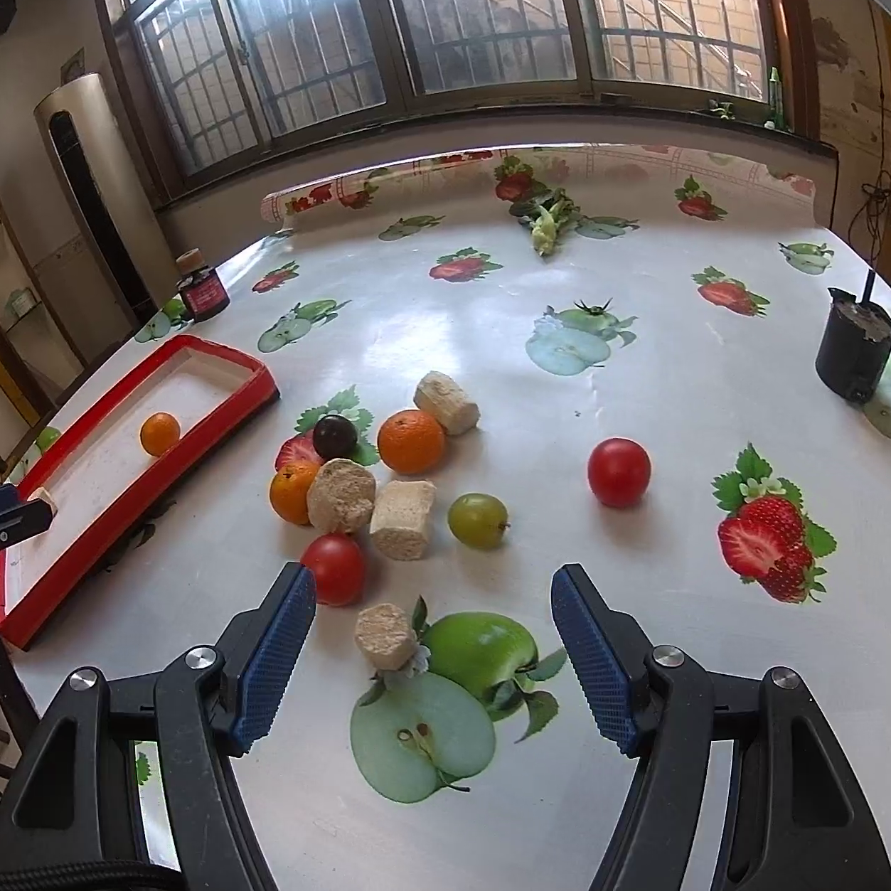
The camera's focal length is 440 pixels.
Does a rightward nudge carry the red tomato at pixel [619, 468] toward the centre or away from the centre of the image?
away from the centre
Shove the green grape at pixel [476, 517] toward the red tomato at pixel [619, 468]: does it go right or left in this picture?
right
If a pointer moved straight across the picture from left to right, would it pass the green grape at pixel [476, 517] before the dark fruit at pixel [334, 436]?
no
